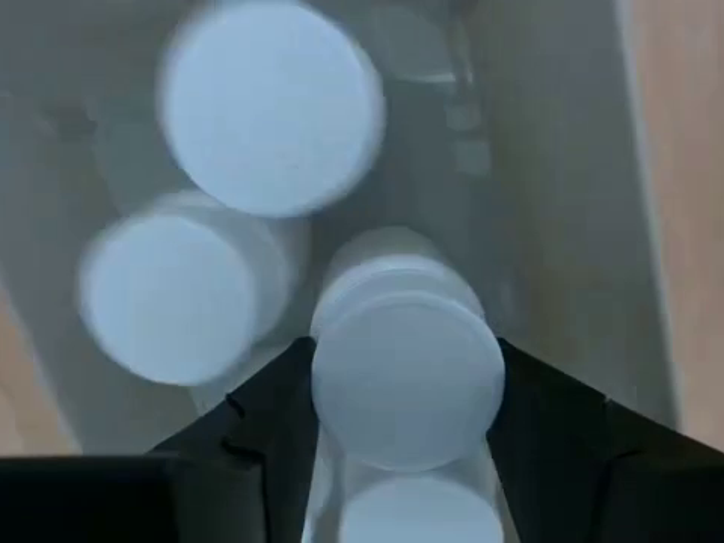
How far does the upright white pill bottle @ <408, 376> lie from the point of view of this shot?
around 0.088m

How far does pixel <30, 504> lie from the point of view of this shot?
around 0.035m

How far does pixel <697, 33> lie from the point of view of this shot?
around 0.151m

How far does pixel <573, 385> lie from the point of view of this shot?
around 0.079m

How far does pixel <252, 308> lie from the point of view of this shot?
around 0.111m

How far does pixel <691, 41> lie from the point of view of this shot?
around 0.151m

